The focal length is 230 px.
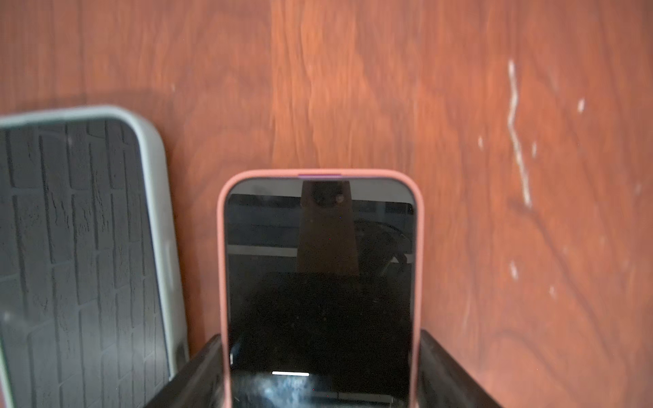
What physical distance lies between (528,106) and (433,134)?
38mm

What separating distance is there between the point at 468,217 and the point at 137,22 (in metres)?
0.15

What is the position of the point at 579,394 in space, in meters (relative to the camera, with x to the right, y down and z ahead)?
(0.110, 0.074, 0.097)

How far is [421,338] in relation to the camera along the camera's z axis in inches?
3.35

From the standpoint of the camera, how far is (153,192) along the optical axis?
88 mm

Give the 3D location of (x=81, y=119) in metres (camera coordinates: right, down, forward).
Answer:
(-0.089, -0.031, 0.085)

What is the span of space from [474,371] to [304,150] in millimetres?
113

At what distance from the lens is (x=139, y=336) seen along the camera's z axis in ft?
0.31

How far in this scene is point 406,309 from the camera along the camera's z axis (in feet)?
0.27

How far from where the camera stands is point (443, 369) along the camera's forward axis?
7.0cm

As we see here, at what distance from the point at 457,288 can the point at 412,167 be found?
0.05 metres

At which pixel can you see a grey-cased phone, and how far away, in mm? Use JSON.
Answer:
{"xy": [70, 247], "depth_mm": 91}

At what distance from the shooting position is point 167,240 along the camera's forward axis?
91 mm

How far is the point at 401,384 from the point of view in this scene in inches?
3.23

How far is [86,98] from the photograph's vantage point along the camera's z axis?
0.307ft
